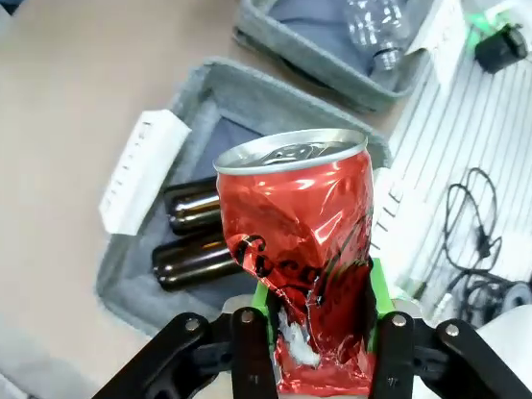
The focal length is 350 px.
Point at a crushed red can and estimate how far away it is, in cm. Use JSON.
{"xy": [294, 189], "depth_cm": 10.2}
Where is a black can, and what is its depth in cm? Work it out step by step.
Pixel: (192, 203)
Edge pixels: (188, 184), (198, 228)
Apparent size = √((198 - 188)² + (228 - 184)²) = 45 px
Actual size ≈ 4.7 cm
Depth = focal length × actual size / apparent size = 350 × 4.7 / 45 = 36.6 cm
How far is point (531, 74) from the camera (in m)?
0.707
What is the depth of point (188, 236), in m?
0.363
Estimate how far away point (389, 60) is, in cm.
44.7
